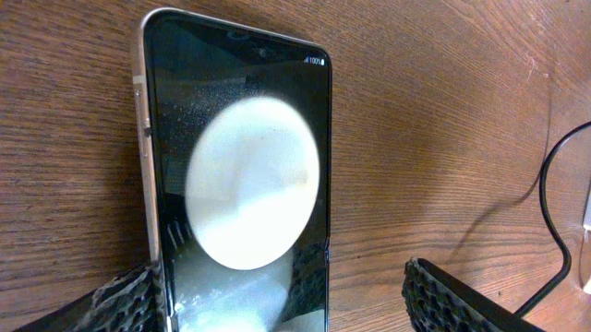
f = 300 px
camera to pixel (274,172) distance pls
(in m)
About 0.101m.
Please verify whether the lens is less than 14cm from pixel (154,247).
Yep.
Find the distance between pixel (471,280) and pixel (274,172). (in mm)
About 212mm.
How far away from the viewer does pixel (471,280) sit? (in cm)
About 23.1cm.
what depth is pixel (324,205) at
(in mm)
About 121mm.
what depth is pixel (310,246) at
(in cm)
About 11.7cm.
